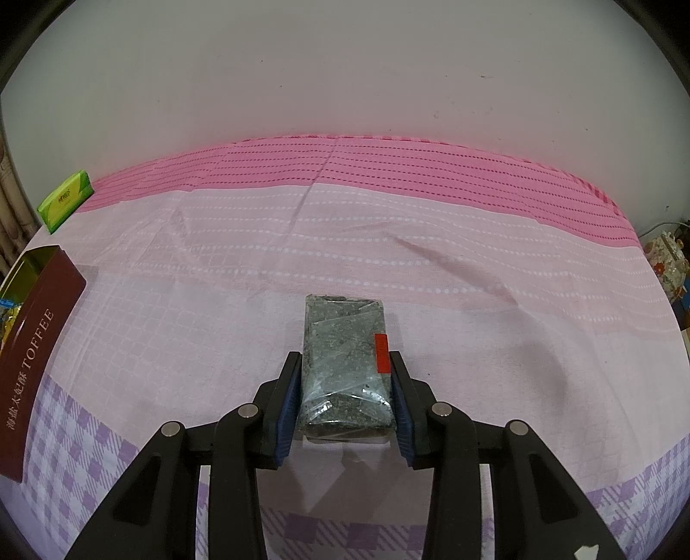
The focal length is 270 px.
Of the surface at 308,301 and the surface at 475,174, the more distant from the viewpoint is the surface at 475,174.
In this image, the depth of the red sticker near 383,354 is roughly 10cm.
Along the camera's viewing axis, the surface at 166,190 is 26cm out.
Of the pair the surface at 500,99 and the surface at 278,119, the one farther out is the surface at 278,119.
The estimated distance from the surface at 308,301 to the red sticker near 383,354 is 4cm.
